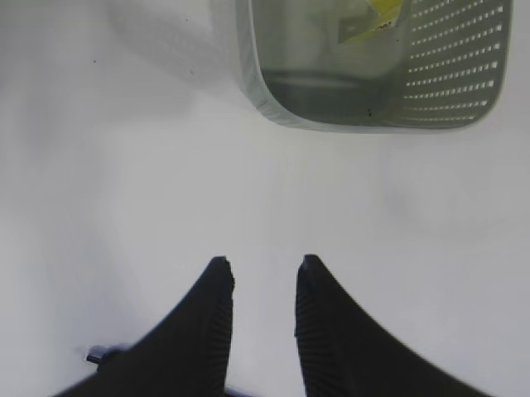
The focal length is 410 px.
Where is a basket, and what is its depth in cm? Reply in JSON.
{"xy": [273, 100], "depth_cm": 21.1}
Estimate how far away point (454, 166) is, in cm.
33.7
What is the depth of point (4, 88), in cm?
26.2
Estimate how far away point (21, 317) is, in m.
0.27
